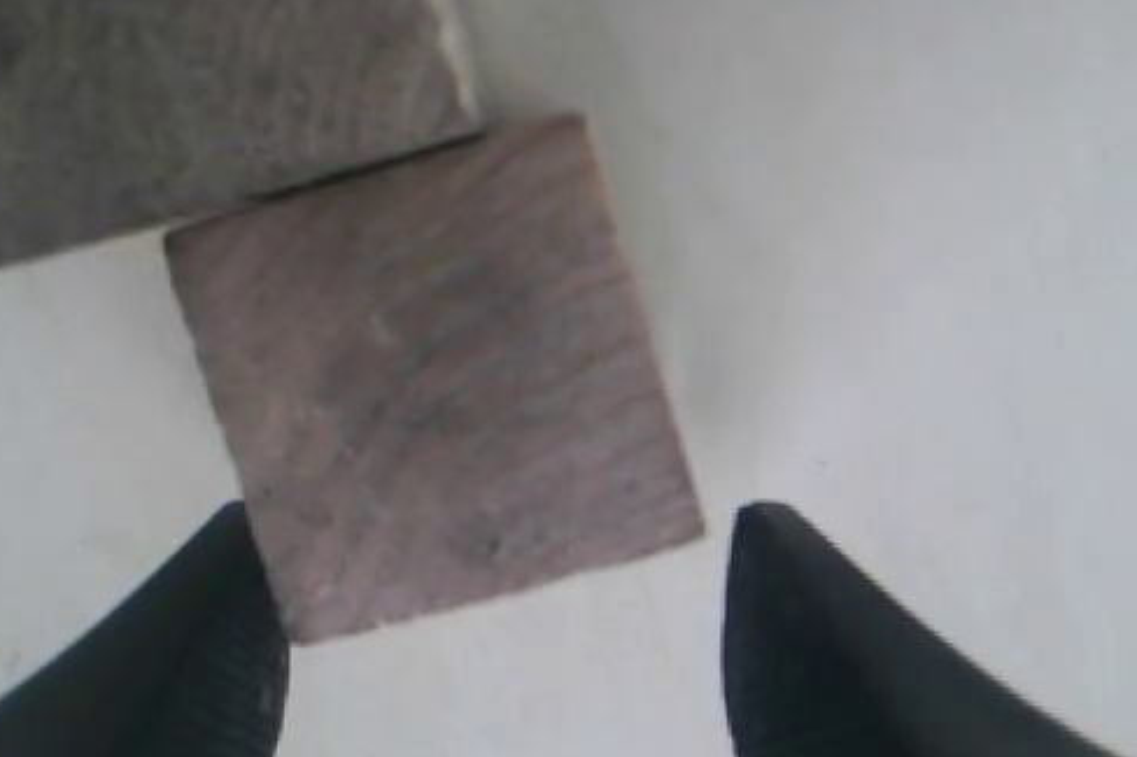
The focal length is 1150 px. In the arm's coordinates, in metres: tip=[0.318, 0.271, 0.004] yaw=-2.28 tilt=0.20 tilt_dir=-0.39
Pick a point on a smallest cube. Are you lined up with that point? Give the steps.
Smallest cube: pixel (436, 383)
Spot straight below the gripper: (523, 504)
Offset right in the image ≈ -0.006 m
Offset up in the image ≈ 0.027 m
Image right, in the arm's axes = (cos(yaw), sin(yaw)) = (cos(-2.28), sin(-2.28)) = (-0.651, -0.759)
Image up, in the arm's axes = (-sin(yaw), cos(yaw)) = (0.759, -0.651)
Move = offset right * image right + offset up * image up = -0.006 * (-0.651, -0.759) + 0.027 * (0.759, -0.651) = (0.024, -0.013) m
New position = tip + move = (0.318, 0.271) + (0.024, -0.013) = (0.342, 0.258) m
Distance to move = sqrt(0.024^2 + (-0.013)^2) = 0.027 m
Lined up (within 0.02 m)? 0.027 >= 0.02, so no
